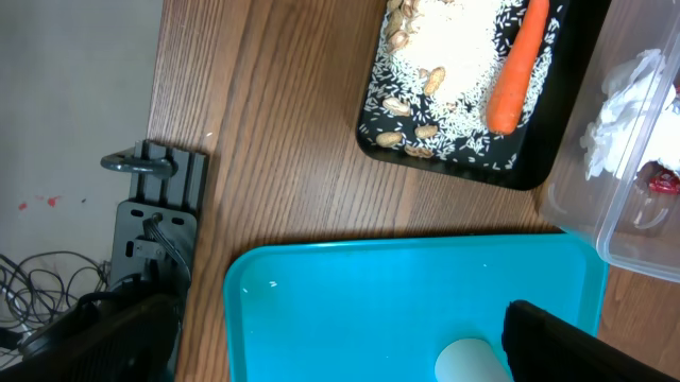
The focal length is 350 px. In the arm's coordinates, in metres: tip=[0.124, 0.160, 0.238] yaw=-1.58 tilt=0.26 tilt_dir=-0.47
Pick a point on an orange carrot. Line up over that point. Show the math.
Orange carrot: pixel (517, 68)
Spot straight below the gripper: (310, 169)
Error right in the picture ≈ 0.185 m
Error up in the picture ≈ 0.097 m
Picture right, in the arm's axes = (cos(yaw), sin(yaw)) = (cos(-1.58), sin(-1.58)) = (-0.009, -1.000)
Picture up, in the arm's axes = (-sin(yaw), cos(yaw)) = (1.000, -0.009)
Move = error right × picture right + error up × picture up = 0.185 × (-0.009, -1.000) + 0.097 × (1.000, -0.009) = (0.095, -0.186) m
Goal = tip + move = (0.124, 0.160) + (0.095, -0.186) = (0.219, -0.026) m
Distance to move = √(0.095² + (-0.186)²) = 0.209 m
Already lined up (within 0.02 m)? 0.209 ≥ 0.02, so no
